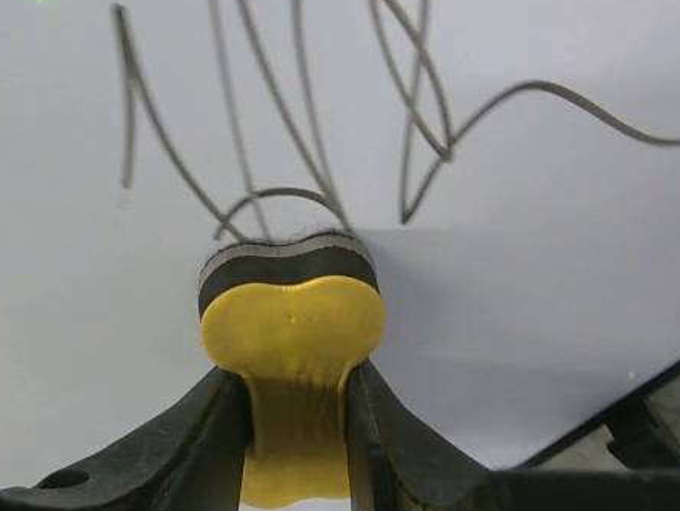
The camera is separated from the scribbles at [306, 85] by 5 inches.
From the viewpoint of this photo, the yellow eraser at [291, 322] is 5 inches away.
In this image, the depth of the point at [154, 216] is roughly 5 inches.
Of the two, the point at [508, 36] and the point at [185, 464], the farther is the point at [508, 36].
